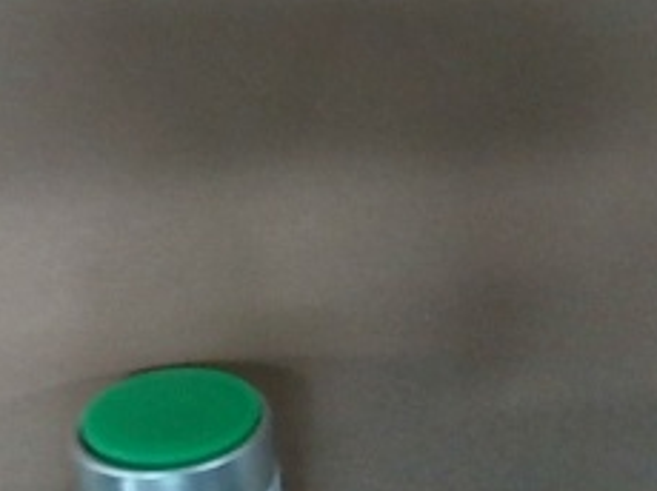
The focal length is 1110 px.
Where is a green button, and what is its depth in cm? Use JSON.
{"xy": [167, 418], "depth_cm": 15.2}
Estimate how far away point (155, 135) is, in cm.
15.0
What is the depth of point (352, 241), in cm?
15.7
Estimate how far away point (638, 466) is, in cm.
17.3
